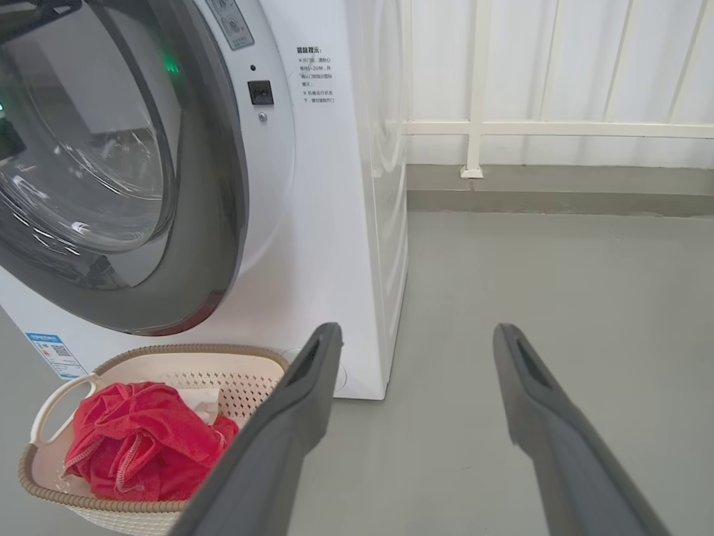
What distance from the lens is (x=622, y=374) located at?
62.5 centimetres

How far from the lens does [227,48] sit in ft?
1.32

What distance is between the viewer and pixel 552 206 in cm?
118.4

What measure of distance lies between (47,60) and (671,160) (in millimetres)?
1688

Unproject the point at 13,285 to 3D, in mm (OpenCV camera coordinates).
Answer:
(-513, 28, 622)

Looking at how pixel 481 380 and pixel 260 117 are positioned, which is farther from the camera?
pixel 481 380

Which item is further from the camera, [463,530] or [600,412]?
[600,412]

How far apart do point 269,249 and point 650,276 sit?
2.959 ft

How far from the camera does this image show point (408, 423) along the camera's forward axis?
59.9 centimetres

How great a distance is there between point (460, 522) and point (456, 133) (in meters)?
1.15

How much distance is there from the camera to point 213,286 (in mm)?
438

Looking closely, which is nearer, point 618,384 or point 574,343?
point 618,384

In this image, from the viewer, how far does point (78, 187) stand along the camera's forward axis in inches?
21.25

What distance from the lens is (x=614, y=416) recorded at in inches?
21.90

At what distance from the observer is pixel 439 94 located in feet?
4.32

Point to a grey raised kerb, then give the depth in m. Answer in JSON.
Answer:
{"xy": [607, 191], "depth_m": 1.131}

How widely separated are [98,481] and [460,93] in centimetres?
134.7

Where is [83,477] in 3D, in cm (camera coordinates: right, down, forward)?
(-31.9, 24.4, 45.7)

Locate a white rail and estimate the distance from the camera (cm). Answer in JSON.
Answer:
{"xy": [607, 130], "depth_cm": 116.6}
